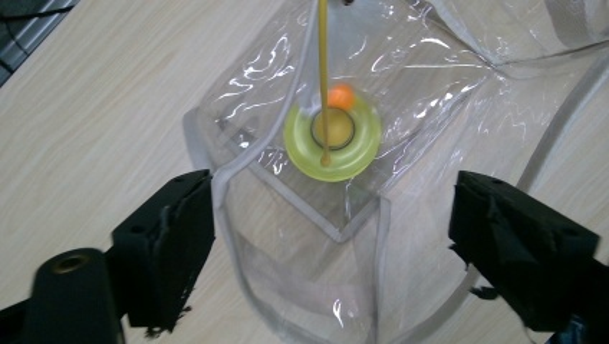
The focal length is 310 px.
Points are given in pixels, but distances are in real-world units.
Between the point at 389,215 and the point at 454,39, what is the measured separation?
193 mm

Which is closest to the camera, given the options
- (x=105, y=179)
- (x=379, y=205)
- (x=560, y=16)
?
(x=560, y=16)

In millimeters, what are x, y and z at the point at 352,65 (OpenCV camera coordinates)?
(51, -110, 321)

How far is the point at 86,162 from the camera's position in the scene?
0.328 meters

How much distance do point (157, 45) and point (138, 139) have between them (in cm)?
10.3

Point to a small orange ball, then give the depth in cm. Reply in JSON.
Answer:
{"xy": [342, 98], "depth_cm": 28.3}

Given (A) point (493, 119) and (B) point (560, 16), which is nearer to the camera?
(B) point (560, 16)

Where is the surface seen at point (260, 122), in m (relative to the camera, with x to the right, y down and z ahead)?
(-0.044, -0.050, 0.321)

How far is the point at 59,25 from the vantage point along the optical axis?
331 mm

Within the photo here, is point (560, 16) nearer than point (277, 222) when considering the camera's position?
Yes

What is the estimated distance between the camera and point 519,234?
0.071 meters

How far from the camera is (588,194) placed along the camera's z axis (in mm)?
316

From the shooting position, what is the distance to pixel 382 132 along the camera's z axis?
12.56 inches

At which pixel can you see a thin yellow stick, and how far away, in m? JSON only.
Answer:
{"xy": [322, 65], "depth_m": 0.315}

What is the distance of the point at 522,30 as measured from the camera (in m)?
0.317

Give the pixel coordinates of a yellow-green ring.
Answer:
[331,135]

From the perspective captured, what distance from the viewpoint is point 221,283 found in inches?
12.71

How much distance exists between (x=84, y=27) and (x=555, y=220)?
1.393ft

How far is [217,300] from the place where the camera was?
0.323m

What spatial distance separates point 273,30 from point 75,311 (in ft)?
1.055
